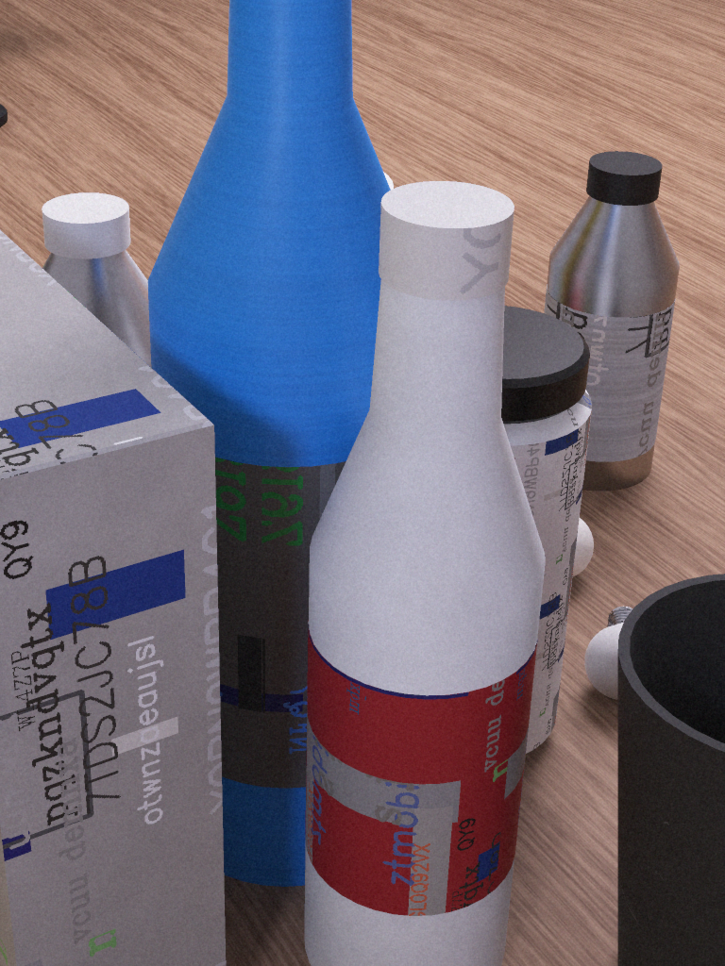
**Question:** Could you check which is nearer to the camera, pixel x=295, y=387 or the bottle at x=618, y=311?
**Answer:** Pixel x=295, y=387

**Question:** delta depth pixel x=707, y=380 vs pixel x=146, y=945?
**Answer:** Approx. 39.2 cm

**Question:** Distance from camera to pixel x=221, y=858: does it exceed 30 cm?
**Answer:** Yes

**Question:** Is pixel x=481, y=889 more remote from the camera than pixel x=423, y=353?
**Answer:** Yes

